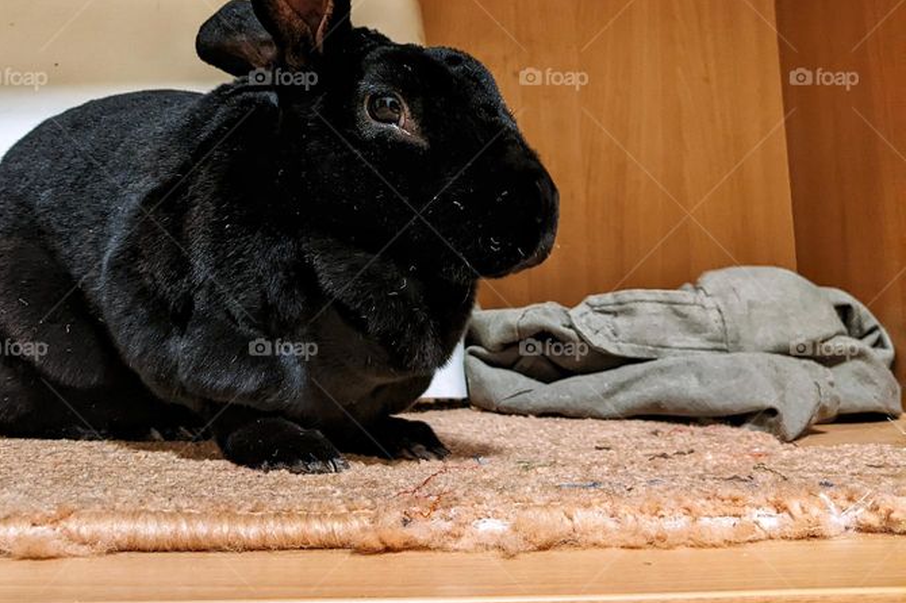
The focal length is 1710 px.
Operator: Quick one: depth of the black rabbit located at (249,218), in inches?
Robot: The camera is 32.3 inches from the black rabbit located at (249,218).
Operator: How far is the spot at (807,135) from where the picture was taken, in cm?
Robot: Approximately 116.9 centimeters.
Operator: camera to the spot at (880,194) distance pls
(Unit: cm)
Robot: I'd estimate 106.9 centimeters.
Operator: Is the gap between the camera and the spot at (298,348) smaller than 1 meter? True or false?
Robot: True.
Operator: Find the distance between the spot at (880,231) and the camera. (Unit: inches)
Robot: The camera is 42.1 inches from the spot at (880,231).
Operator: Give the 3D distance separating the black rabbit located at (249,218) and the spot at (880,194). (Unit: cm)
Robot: Approximately 46.6 centimeters.
